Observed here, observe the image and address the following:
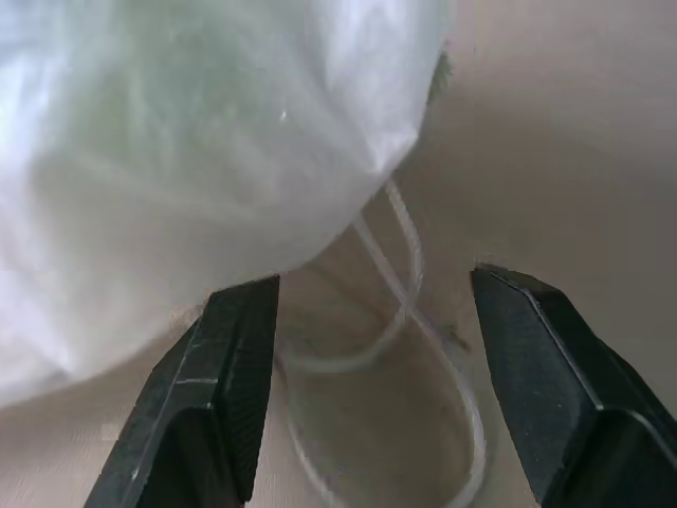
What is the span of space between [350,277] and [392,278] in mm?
11

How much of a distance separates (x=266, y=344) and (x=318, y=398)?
0.091ft

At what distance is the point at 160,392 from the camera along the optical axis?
0.062 metres

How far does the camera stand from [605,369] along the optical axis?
6.3 cm

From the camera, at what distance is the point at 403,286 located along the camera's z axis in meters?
0.110

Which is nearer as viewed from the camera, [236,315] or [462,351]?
[236,315]

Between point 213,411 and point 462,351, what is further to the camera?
point 462,351

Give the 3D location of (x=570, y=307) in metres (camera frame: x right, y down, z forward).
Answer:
(0.041, 0.009, 0.073)

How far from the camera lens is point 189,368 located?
6.3cm

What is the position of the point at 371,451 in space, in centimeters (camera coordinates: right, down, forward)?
(0.7, 4.4, 9.3)

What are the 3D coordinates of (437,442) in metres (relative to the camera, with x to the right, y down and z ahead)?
(0.023, 0.043, 0.095)

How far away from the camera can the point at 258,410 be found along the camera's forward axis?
2.98 inches

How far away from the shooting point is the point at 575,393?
6.2 centimetres

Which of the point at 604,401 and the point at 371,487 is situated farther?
the point at 371,487

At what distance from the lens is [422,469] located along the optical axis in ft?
0.301

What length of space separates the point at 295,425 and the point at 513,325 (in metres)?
0.052

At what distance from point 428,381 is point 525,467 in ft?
0.105

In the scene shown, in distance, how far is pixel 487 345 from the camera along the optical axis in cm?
9.1

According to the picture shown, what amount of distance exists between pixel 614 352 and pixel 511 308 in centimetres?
2.0

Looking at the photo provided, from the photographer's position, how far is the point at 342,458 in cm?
9.1
